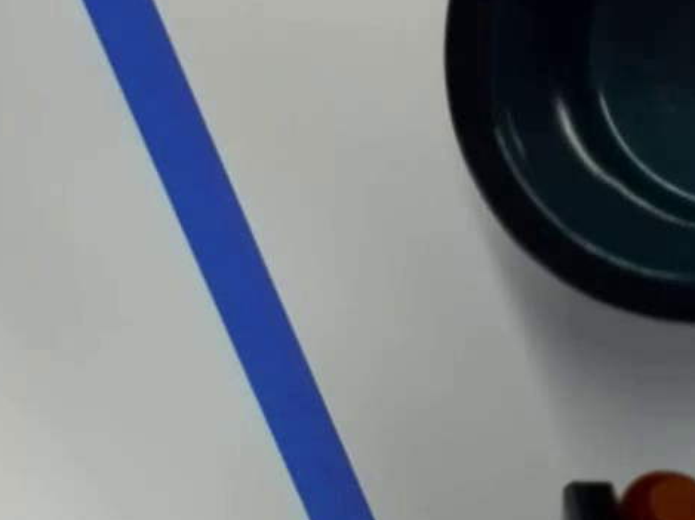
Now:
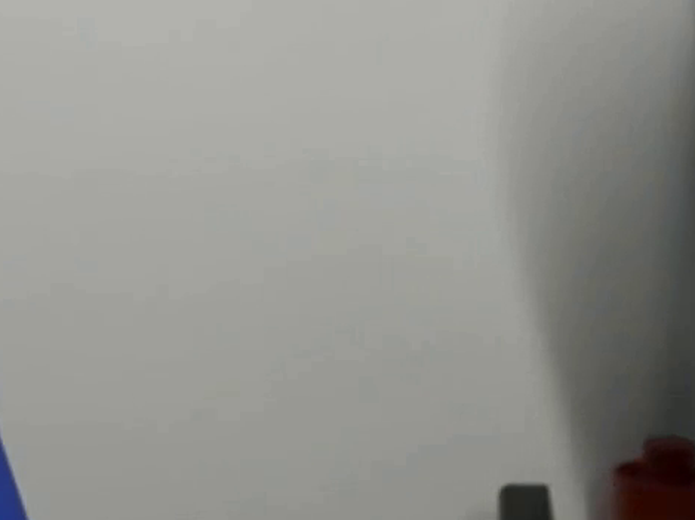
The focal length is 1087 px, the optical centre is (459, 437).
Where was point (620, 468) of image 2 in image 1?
moved
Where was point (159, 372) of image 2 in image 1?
[255, 17]
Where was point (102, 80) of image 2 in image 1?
out of view
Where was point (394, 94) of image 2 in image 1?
out of view
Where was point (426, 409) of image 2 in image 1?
[401, 11]
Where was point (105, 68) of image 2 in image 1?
out of view
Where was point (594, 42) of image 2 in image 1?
out of view
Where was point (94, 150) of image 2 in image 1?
out of view
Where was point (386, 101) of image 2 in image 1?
out of view
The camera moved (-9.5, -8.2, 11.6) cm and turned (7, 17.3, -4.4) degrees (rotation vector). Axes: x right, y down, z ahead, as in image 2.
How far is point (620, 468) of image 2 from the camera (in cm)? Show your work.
In image 1: it moved, so can't triangulate
Depth ≈ 17.8 cm
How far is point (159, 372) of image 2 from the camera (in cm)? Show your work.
In image 1: (255, 17)
Lens distortion: small
Corrected for the turn = (255, 17) rotated by (-7, -17.3, 4.4) degrees = (-68, 101)
Shift in y = 101 - 372 = -271 px
Pixels from centre = 101 - 437 = -336 px
Depth = (focal length × move down - pixels from centre × move ahead) / shift = (1087 × (-8.2) - (-336) × 11.6) / (-271) = (-8913.4 - (-3897.6)) / (-271) = -5015.8 / (-271) = 18.5 cm
